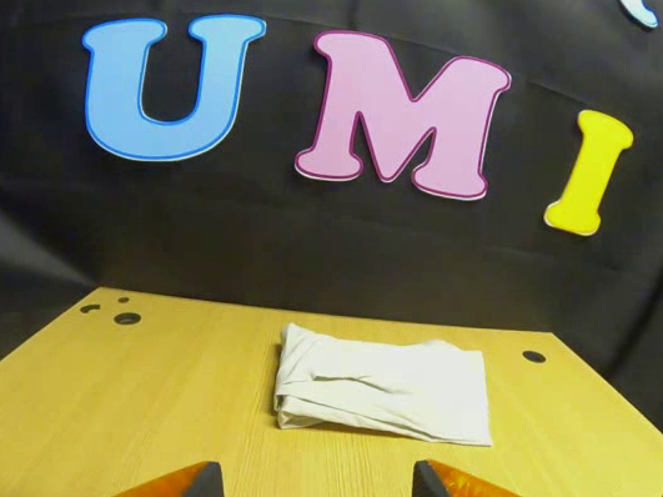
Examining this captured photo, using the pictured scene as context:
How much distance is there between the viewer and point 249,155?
65.5 cm

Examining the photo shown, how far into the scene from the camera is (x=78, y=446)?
0.35 metres

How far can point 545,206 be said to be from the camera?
712 mm

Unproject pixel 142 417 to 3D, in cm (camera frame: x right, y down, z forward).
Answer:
(-24.6, 24.3, 43.3)

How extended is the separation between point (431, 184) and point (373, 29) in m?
0.33

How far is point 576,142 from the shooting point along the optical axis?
65.4 cm

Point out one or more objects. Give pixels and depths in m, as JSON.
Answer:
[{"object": "wooden table", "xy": [149, 418], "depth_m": 0.434}]

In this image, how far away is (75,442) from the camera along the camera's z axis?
353 millimetres

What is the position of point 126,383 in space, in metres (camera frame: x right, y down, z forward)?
(-0.300, 0.217, 0.496)

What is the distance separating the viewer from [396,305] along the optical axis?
834mm

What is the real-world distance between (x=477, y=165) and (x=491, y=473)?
565mm

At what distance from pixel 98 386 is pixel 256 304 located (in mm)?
407

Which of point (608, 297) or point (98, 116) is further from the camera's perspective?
point (608, 297)

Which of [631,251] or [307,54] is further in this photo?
[631,251]

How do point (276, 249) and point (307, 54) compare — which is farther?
point (276, 249)

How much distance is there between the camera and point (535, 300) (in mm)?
827

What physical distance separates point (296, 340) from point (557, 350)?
0.64 metres

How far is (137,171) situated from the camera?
0.65m
